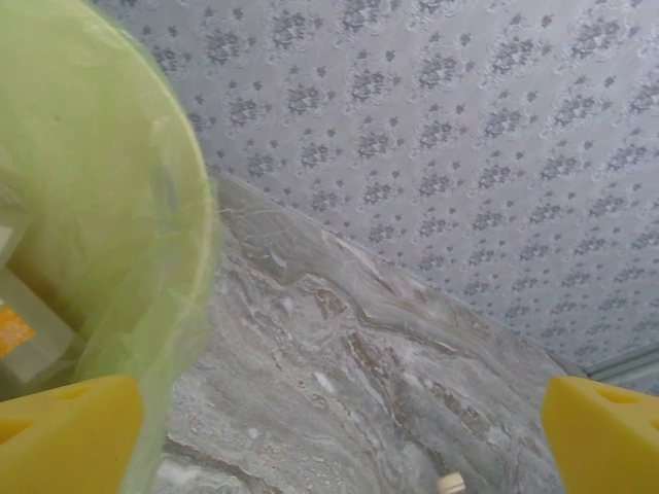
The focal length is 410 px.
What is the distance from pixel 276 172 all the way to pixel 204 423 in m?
0.369

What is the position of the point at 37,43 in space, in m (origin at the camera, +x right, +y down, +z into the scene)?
(-0.146, -0.100, 0.197)

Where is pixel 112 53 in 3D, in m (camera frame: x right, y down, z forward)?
(-0.105, -0.092, 0.189)

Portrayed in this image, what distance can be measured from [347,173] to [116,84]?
1.441ft

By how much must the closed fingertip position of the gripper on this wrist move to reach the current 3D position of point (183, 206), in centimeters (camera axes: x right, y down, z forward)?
(-6.2, -5.2, 7.0)

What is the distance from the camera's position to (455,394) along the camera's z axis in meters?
0.625

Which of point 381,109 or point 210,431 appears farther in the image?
point 381,109

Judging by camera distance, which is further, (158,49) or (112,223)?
(158,49)

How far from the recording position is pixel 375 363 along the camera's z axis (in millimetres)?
569

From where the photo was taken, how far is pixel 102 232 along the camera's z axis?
0.247 metres

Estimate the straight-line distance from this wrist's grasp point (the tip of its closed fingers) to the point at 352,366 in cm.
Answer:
47.0

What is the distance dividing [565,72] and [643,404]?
0.520 m

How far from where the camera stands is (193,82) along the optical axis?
533 mm

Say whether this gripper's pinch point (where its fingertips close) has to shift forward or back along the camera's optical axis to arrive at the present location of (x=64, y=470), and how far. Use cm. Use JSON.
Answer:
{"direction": "back", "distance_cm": 2.3}

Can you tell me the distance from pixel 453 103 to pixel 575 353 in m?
0.690

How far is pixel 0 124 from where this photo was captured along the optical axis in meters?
0.230

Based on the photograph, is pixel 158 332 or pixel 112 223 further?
pixel 112 223

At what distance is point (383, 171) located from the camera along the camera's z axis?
23.79 inches

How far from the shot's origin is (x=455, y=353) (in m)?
0.683

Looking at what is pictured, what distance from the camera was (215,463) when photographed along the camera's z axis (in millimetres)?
385

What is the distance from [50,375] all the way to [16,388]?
17 millimetres

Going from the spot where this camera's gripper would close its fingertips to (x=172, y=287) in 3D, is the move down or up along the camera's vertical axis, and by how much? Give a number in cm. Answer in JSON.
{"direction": "up", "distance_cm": 2.1}

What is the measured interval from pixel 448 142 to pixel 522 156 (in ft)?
0.355

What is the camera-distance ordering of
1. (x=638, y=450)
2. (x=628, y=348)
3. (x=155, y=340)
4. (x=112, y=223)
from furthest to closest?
(x=628, y=348), (x=112, y=223), (x=155, y=340), (x=638, y=450)

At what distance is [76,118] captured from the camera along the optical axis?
214 millimetres

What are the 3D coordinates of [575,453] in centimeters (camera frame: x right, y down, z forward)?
(4.9, 4.2, 8.2)

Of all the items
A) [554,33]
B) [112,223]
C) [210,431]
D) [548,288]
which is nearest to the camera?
[112,223]
